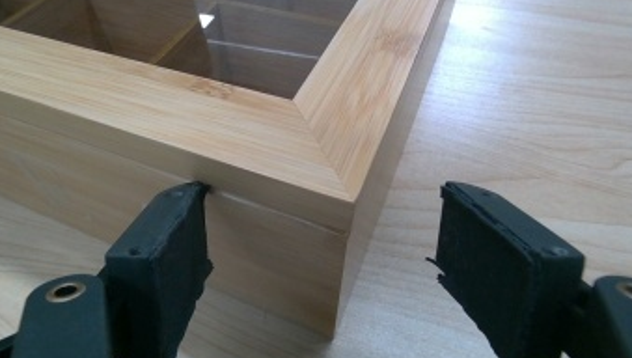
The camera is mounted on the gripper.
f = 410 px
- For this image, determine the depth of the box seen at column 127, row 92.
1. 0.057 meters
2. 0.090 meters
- 2
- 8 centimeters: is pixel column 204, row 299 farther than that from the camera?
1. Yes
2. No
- 1
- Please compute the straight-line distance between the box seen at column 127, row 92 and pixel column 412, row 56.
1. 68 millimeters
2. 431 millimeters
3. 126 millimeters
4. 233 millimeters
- 1
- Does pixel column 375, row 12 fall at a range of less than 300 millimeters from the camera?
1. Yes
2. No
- 1
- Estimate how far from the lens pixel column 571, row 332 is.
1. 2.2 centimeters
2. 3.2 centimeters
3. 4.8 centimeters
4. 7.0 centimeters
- 4
